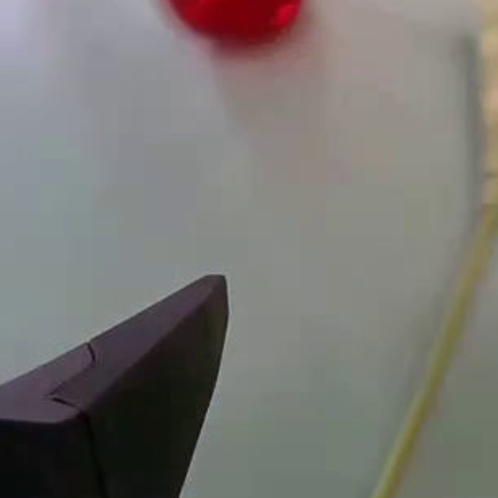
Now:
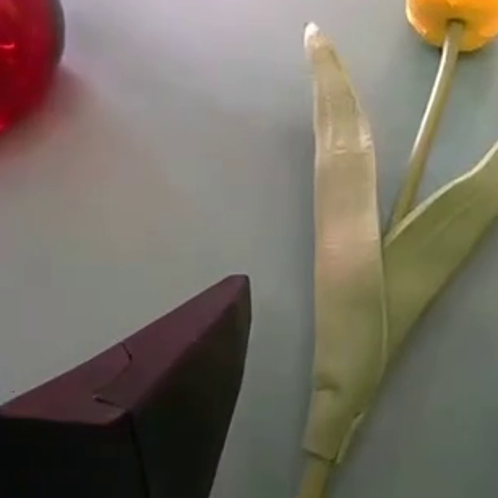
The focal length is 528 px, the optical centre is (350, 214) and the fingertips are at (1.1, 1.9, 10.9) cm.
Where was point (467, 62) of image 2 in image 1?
out of view
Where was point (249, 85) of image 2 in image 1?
[424, 7]
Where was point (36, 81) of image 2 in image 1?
[290, 12]
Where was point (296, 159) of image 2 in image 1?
[456, 60]
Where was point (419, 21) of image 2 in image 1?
out of view
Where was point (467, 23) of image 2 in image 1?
out of view
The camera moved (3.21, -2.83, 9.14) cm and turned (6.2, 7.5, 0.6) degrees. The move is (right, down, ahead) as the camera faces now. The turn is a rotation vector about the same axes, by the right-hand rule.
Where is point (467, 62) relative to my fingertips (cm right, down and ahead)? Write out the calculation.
In image 1: out of view, so can't triangulate
Depth by eye ≈ 17.1 cm
Right of the camera = (x - centre x) × depth / focal length = (467 - 350) × 17.1 / 528 = 3.8 cm
Down from the camera = (y - centre y) × depth / focal length = (62 - 214) × 17.1 / 528 = -4.9 cm
Offset = (right, down, depth) - fingertips = (3.8, -4.9, 17.1) - (1.1, 1.9, 10.9) = (2.7, -6.8, 6.2) cm
Between the fingers? no
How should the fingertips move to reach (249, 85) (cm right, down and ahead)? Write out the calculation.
In image 1: (424, 7)
Lens distortion: small
Corrected for the turn = (424, 7) rotated by (-6.2, -7.5, -0.6) degrees = (351, 72)
Disparity in x = 351 - 249 = 102 px
Pixels from centre = 351 - 350 = 1 px
Depth = (focal length × move right - pixels from centre × move ahead) / disparity = (528 × 3.21 - 1 × 9.14) / 102 = (1694.88 - 9.14) / 102 = 1685.74 / 102 = 16.5 cm
Right of the camera = (x - centre x) × depth / focal length = (249 - 350) × 16.5 / 528 = -3.2 cm
Down from the camera = (y - centre y) × depth / focal length = (85 - 214) × 16.5 / 528 = -4.0 cm
Offset = (right, down, depth) - fingertips = (-3.2, -4.0, 16.5) - (1.1, 1.9, 10.9) = (-4.3, -5.9, 5.6) cm
Between the fingers? no
